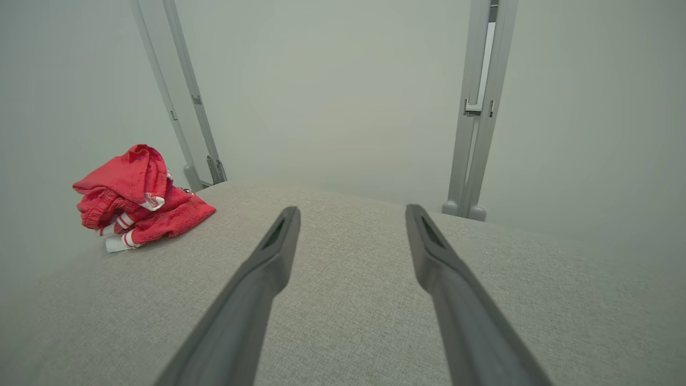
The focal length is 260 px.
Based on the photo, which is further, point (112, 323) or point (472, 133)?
point (472, 133)

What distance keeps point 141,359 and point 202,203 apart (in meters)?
0.281

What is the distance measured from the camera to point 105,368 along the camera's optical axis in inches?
9.62

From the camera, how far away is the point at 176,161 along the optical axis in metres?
1.031

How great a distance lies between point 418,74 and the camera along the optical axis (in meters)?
0.613

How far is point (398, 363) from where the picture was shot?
0.224 m

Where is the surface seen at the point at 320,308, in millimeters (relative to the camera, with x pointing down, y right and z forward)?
(121, -24, 277)

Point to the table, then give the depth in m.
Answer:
[348,322], 0.260 m

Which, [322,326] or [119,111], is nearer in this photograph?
[322,326]

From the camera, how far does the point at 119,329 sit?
0.911ft

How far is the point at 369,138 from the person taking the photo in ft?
2.457

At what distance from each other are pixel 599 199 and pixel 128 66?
1335 mm

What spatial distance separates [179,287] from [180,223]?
0.417 ft

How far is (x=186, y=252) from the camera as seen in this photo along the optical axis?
0.381 m

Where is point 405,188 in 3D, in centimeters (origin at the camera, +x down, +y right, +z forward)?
(-1.0, 17.9, 76.1)

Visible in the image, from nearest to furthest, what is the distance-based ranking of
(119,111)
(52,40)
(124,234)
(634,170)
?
(124,234) → (634,170) → (52,40) → (119,111)

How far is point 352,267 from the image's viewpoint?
0.326m

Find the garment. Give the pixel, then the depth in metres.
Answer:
(139, 198), 0.375 metres

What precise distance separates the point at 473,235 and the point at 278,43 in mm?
732
